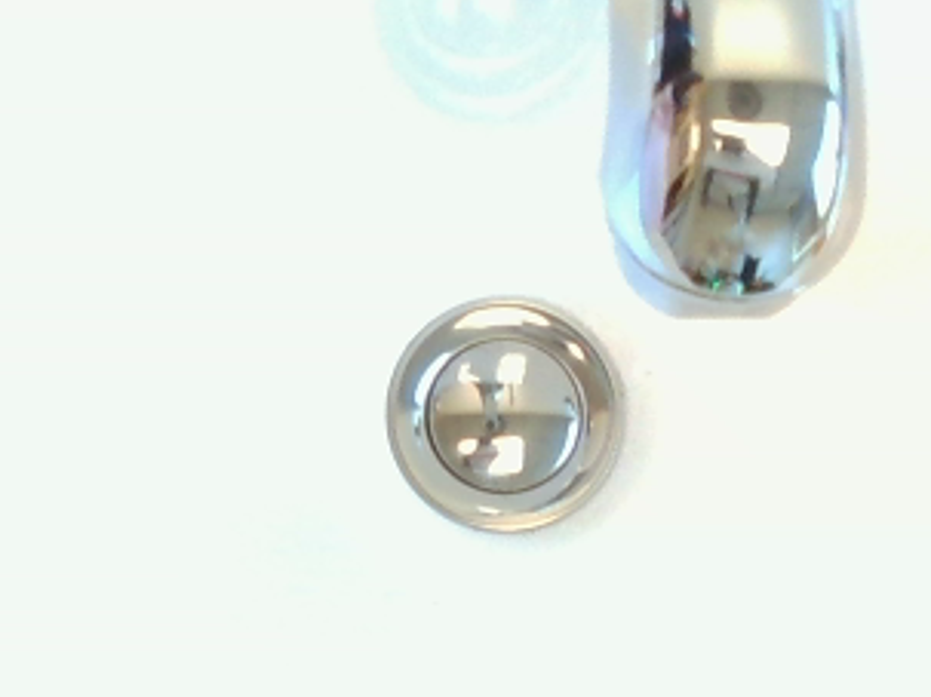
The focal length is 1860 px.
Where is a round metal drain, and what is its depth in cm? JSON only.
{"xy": [508, 394], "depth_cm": 43.9}
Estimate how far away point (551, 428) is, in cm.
43.9
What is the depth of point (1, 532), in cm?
44.9
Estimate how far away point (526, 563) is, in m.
0.443
